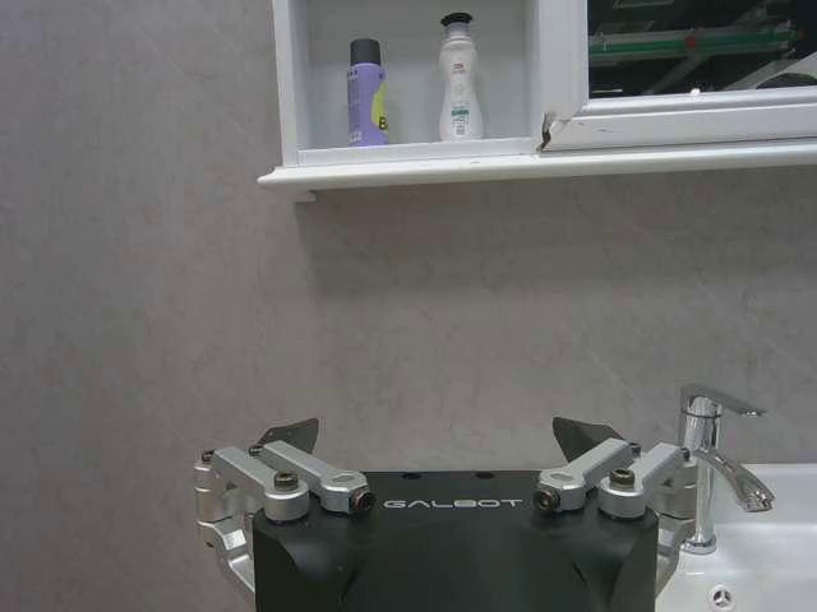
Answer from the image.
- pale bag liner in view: Nope
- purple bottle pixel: [365, 93]
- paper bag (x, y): Not visible
